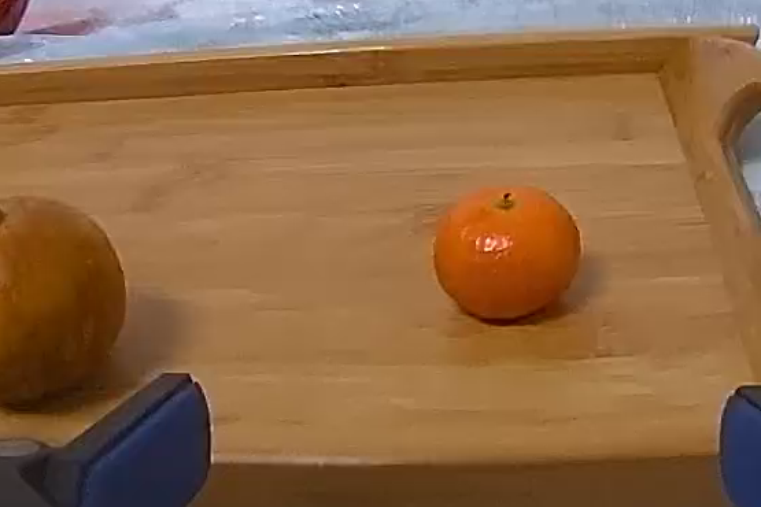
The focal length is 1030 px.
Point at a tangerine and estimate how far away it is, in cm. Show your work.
Position in the image: (506, 245)
Edges: (433, 254), (580, 254)
Size in pixels = 580 − 433 = 147 px
Physical size ≈ 3.7 cm
Distance from the camera = focal length × physical size / size in pixels = 1030 × 3.7 / 147 = 25.9 cm
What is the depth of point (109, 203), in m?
0.341
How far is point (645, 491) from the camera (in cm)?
19.2
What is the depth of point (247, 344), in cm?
26.1
